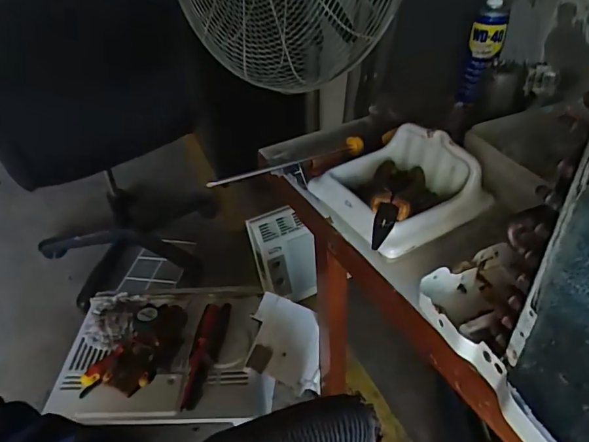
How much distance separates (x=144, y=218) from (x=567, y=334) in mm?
1615

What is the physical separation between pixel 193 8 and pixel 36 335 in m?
1.068

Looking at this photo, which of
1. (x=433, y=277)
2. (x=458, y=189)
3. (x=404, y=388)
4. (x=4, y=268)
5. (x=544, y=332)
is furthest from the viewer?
(x=4, y=268)

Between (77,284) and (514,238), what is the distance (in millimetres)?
1483

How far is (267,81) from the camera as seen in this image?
1.020 meters

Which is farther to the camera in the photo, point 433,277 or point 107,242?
point 107,242

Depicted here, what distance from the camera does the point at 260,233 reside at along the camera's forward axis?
1.251 m

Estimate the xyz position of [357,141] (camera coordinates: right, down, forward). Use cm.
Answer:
(8.3, -10.5, 58.1)

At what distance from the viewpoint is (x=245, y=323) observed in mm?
999

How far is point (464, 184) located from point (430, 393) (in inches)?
24.87

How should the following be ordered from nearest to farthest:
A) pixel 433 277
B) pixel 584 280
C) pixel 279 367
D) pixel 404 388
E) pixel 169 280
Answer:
pixel 584 280
pixel 433 277
pixel 279 367
pixel 404 388
pixel 169 280

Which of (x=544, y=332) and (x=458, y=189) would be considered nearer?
(x=544, y=332)

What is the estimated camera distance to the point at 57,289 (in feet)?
4.787

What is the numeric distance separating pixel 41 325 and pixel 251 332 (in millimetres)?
795

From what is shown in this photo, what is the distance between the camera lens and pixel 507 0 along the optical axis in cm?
134.6

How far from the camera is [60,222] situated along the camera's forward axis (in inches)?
65.37

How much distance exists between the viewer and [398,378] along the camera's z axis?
3.277 ft

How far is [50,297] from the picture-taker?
144.0 centimetres

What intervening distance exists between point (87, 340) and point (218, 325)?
0.297 meters

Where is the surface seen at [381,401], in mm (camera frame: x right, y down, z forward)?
(224, 468, 1140)

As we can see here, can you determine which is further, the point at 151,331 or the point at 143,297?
the point at 143,297

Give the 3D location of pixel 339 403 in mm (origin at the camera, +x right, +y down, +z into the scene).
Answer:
(63, 252, 610)

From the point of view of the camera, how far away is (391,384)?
103.0 centimetres
